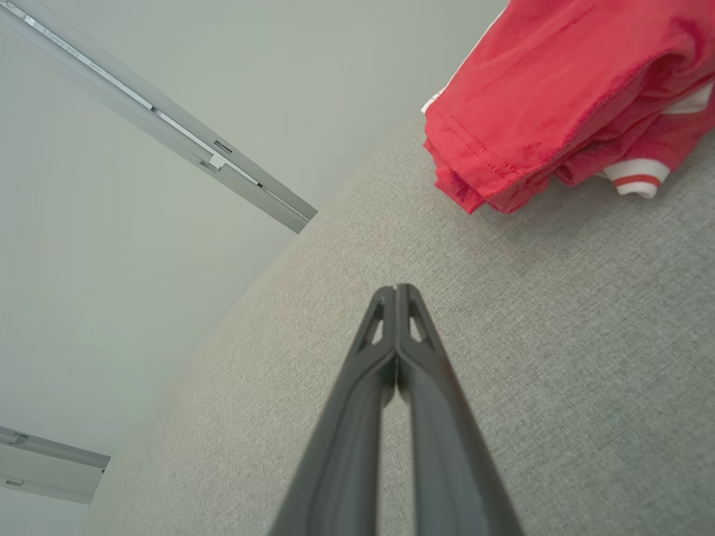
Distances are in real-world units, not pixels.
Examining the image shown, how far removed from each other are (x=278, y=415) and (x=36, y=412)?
1.127 meters

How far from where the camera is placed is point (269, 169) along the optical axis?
0.793m

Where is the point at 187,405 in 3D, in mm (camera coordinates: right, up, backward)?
(-204, -165, -453)

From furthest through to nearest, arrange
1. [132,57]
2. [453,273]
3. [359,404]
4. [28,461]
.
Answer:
[28,461] > [132,57] > [453,273] > [359,404]

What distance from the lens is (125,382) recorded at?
1.024 metres

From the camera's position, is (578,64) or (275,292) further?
(275,292)

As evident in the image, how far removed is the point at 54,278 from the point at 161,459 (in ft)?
2.045

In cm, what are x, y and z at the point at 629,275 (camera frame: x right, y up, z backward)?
(12.0, -0.3, -15.4)

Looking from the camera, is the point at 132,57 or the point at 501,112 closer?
the point at 501,112

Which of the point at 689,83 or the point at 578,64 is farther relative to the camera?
the point at 578,64

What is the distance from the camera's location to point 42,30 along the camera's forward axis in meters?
0.597

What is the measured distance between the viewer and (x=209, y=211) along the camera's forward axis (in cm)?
81.0

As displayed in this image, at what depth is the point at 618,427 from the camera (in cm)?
13.4

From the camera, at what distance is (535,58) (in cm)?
17.8

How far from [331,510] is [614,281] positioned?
0.161 m

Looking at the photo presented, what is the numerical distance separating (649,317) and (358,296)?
0.622 ft

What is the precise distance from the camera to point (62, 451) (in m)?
1.115

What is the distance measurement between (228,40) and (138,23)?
0.141m

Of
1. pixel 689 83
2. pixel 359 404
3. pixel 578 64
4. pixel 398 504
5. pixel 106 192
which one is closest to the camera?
pixel 359 404

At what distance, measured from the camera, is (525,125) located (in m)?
0.161

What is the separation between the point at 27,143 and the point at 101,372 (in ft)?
1.954

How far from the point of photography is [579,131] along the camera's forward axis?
0.464 ft

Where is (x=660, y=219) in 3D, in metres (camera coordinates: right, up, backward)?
(0.136, 0.022, -0.155)
